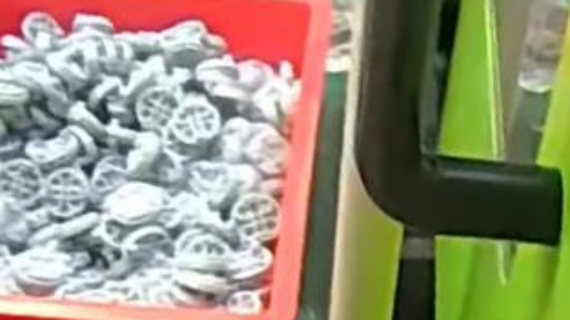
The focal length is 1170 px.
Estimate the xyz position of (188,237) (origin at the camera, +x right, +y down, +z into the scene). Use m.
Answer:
(-0.056, 0.045, 0.678)

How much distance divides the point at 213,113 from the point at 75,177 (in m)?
0.096

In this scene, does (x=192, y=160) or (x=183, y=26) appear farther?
(x=183, y=26)

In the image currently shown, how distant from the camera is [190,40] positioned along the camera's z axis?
2.659 ft

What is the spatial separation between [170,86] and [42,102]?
0.280 ft

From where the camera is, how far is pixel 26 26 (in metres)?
0.860

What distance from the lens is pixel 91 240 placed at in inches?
27.42

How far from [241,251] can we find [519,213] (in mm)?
369

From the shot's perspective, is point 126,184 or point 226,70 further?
point 226,70

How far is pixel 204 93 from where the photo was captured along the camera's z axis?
0.769m

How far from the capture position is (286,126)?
774 millimetres

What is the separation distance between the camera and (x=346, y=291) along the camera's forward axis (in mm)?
559

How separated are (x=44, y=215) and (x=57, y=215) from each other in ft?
0.033

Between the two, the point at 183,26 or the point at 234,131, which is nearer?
the point at 234,131

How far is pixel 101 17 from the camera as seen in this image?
0.853m

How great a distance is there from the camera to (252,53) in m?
0.872

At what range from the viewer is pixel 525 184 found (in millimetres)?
315

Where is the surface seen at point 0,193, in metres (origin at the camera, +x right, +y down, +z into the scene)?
(-0.179, 0.021, 0.740)

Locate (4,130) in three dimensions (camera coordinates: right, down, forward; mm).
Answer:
(-184, -20, 774)

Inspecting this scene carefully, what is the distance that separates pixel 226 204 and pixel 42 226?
0.122 m

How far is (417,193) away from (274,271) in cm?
34.5
